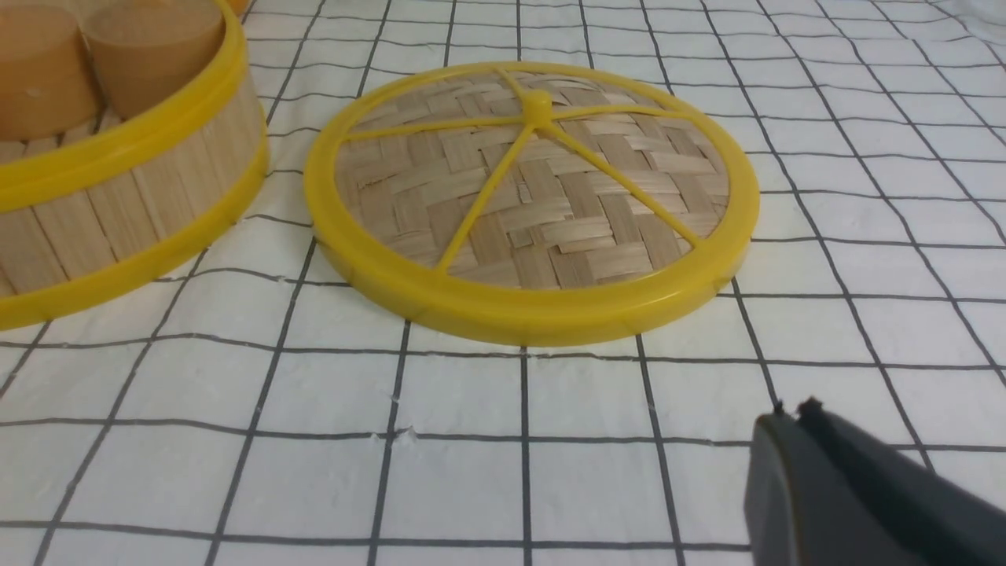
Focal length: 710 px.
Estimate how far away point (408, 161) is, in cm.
33.6
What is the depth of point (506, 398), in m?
0.269
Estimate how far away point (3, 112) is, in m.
0.326
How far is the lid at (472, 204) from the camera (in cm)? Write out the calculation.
True size ≈ 20.6 cm
Edge pixels: (308, 204), (759, 204)
Apparent size = 759 − 308 = 451 px
Depth = focal length × true size ÷ apparent size = 710 × 20.6 ÷ 451 = 32.4 cm
